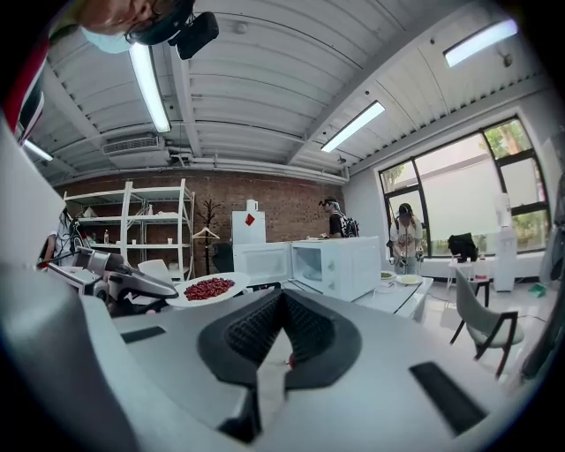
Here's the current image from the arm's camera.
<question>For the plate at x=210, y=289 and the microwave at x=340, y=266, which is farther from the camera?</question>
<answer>The microwave.</answer>
